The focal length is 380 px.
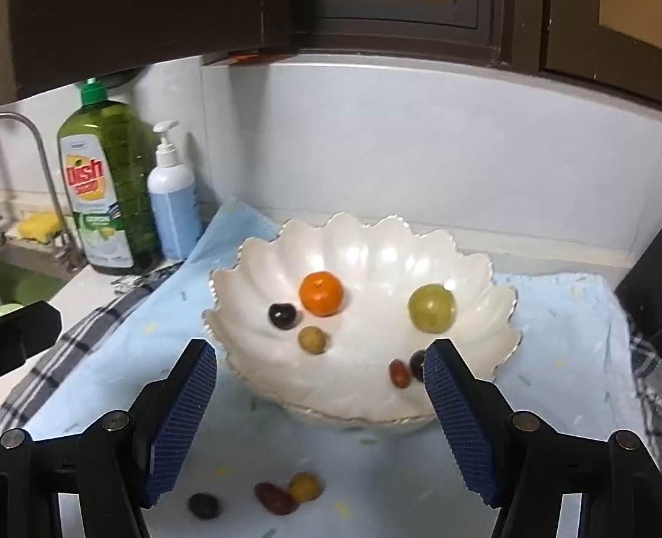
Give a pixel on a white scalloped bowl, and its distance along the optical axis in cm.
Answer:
(365,254), 45.1 cm

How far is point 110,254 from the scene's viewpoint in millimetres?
436

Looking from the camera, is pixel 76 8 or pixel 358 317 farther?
pixel 358 317

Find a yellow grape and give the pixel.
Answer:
(304, 485)

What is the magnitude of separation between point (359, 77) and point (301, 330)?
27.1cm

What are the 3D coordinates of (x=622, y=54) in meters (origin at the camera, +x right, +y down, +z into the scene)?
(0.389, -0.270, 0.332)

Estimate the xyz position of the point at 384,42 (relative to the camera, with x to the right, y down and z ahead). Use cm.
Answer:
(7.4, -30.2, 44.7)

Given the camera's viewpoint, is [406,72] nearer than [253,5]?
No

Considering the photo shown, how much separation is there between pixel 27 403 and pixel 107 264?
0.740 feet

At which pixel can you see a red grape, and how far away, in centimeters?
(276,497), 23.1 centimeters

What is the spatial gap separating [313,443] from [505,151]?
36.1 cm

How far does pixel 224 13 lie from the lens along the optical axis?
287 millimetres

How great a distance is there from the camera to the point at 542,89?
34.1cm

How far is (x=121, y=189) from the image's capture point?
0.394 meters

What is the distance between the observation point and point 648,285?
34.9 cm

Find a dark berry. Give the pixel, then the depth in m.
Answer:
[205,506], 0.222 m

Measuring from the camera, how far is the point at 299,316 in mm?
397

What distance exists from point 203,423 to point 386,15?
1.781 feet

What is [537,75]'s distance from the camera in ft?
1.257

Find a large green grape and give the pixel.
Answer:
(431, 307)

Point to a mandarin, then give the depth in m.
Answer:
(321, 293), 0.384 m

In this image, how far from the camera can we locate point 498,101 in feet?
1.180

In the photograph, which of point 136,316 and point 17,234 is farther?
point 17,234
